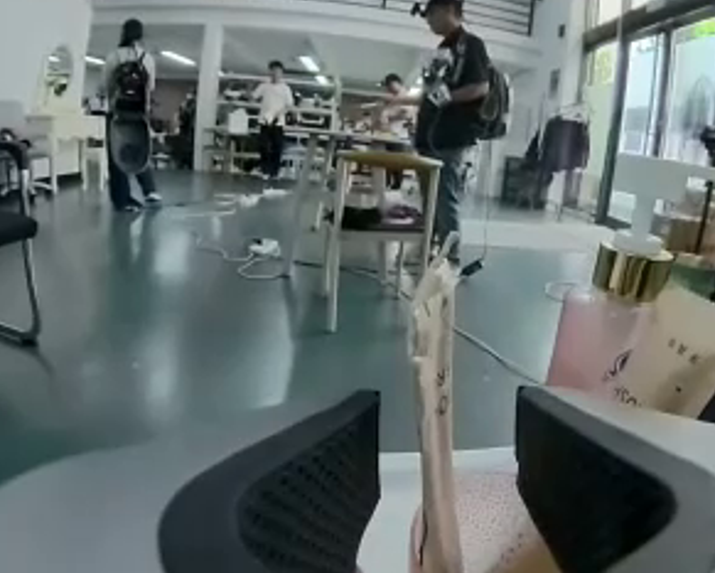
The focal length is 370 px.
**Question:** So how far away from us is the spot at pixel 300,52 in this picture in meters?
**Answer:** That's 5.5 m.

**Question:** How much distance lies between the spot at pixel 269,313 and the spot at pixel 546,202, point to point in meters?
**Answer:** approx 4.6 m

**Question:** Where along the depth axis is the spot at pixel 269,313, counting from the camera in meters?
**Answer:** Around 1.6 m.

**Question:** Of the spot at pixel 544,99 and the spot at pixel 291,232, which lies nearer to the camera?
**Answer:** Pretty sure it's the spot at pixel 291,232.

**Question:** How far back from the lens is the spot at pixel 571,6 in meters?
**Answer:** It's 3.5 m away.

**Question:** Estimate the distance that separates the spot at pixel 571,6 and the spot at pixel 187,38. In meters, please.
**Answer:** About 6.0 m.

